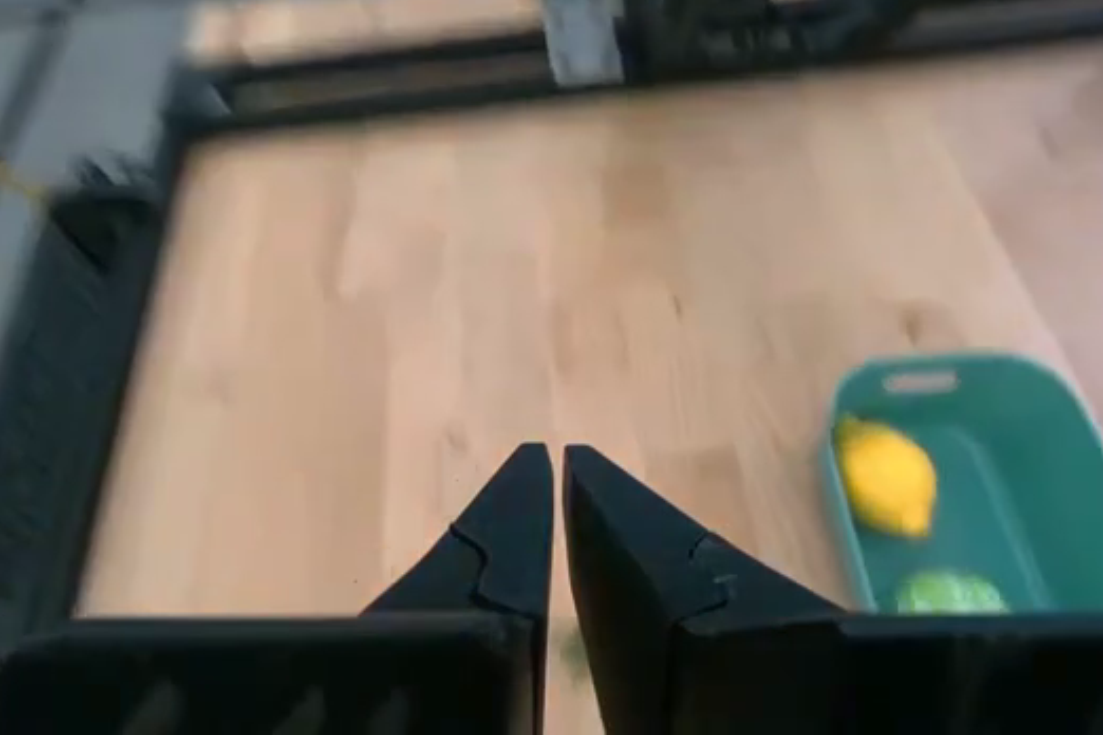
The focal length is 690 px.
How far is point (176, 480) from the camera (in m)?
0.38
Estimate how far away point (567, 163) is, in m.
0.47
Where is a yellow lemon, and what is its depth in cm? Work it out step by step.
Location: (888, 474)
Edge pixels: (886, 425), (886, 533)
Size in the image = 533 - 425 = 108 px
True size ≈ 4.9 cm
Distance = focal length * true size / size in the image = 690 * 4.9 / 108 = 31.3 cm
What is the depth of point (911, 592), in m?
0.29
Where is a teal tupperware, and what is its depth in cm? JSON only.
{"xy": [1038, 524], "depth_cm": 31.9}
